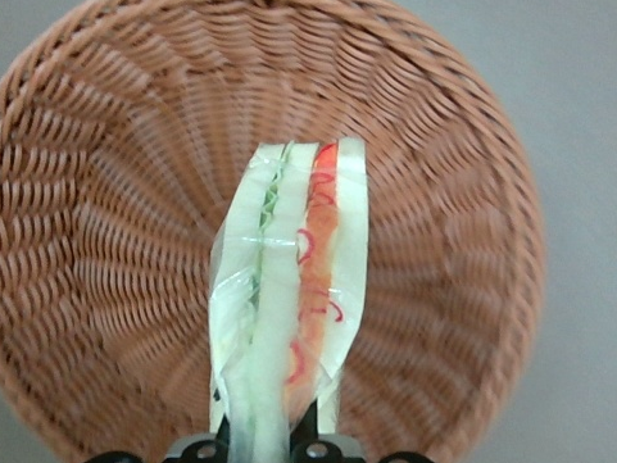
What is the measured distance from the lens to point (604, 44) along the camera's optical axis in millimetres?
261

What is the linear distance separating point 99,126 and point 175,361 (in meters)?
0.14

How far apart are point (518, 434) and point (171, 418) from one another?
21.7 cm

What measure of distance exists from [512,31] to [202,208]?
0.630 feet

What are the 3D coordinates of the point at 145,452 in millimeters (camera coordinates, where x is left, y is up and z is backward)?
(95, -128, -284)

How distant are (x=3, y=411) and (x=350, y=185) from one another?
0.30 meters

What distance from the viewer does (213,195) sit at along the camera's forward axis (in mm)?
281

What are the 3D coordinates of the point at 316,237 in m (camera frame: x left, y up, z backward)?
(-0.003, -0.002, -0.162)

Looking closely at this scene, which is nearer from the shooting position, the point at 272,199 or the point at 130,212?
the point at 272,199

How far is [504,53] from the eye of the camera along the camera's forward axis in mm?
266

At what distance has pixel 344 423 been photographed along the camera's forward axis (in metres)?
0.29

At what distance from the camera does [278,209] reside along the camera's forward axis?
0.17m

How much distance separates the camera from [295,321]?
14.6cm

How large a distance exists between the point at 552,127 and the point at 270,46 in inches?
6.17

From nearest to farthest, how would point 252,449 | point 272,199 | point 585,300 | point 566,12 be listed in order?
1. point 252,449
2. point 272,199
3. point 566,12
4. point 585,300

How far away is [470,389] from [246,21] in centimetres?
21.4

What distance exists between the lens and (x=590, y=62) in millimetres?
263

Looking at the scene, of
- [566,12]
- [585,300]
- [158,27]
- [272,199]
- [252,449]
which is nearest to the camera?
[252,449]

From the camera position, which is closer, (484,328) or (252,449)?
(252,449)

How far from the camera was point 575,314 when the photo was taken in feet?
0.94

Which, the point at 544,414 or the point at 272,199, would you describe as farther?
the point at 544,414

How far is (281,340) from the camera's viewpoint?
143mm

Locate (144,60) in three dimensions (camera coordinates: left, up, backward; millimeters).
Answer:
(82, 85, -253)
